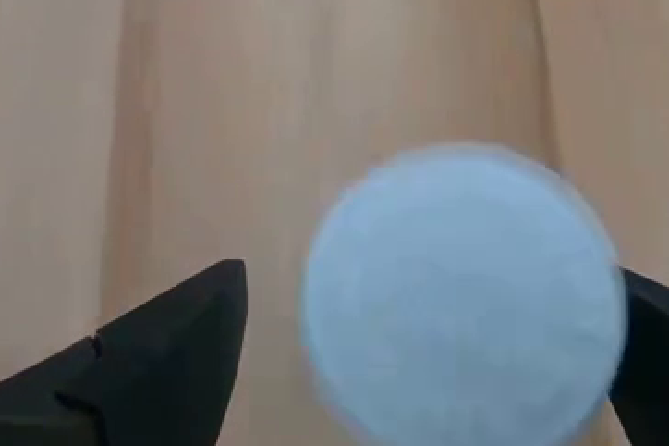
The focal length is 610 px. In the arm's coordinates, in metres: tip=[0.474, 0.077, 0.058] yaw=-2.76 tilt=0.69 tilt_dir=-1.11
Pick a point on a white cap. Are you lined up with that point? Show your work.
White cap: at (461, 304)
Spot straight below the gripper: (420, 282)
Error right in the picture ≈ 0.005 m
Error up in the picture ≈ -0.007 m
Picture right, in the arm's axes = (cos(yaw), sin(yaw)) = (cos(-2.76), sin(-2.76)) = (-0.928, -0.372)
Picture up, in the arm's axes = (-sin(yaw), cos(yaw)) = (0.372, -0.928)
Move = error right · picture right + error up · picture up = 0.005 · (-0.928, -0.372) + (-0.007) · (0.372, -0.928) = (-0.007, 0.005) m
Goal = tip + move = (0.474, 0.077) + (-0.007, 0.005) = (0.467, 0.082) m
Length of the move = √((-0.007)² + 0.005²) = 0.009 m
Lined up (within 0.02 m)? 0.009 < 0.02, so yes
